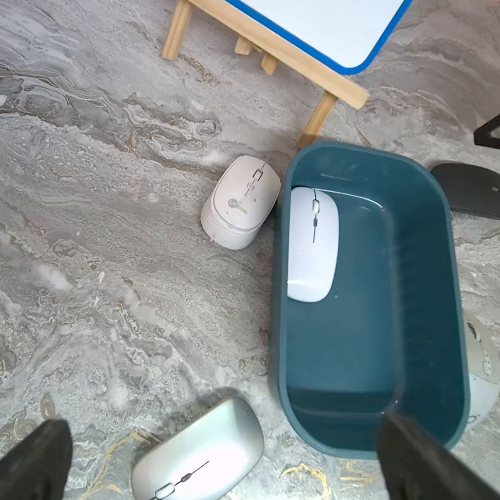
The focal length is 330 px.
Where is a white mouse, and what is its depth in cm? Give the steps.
Pixel: (316, 218)
Opposite edges: (311, 302), (315, 189)
Apparent size = √((315 - 311)² + (302 - 189)²) = 113 px
Real size ≈ 10.2 cm
Distance = focal length × real size / apparent size = 330 × 10.2 / 113 = 29.8 cm
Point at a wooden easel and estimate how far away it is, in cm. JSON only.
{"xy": [257, 35], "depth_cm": 29.0}
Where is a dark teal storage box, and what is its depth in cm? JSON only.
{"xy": [367, 354], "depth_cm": 31.8}
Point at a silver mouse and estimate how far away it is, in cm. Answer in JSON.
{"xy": [185, 474], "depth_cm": 25.4}
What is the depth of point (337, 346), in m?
0.315
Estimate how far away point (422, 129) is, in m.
0.407
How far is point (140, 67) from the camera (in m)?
0.355
